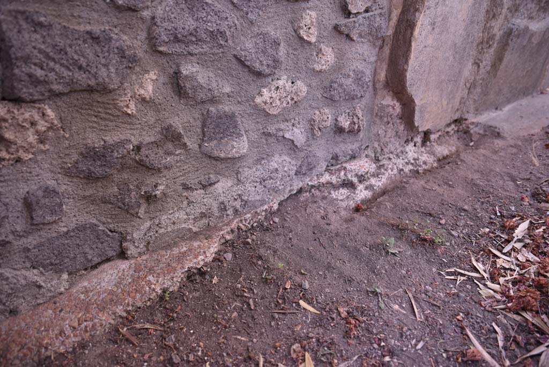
Operator: I'm curious how long the dried twig @ column 146, row 326 is. Reply in plain English.
Robot: It's about 73 millimeters long.
Operator: Checking: how far is the large stone block @ column 75, row 248 from my camera right now? Reply in plain English.
Robot: Somewhere near 1078 millimeters.
Operator: I'd like the distance from the camera to the dried twig @ column 146, row 326. Reply in plain English.
Robot: Approximately 1103 millimeters.
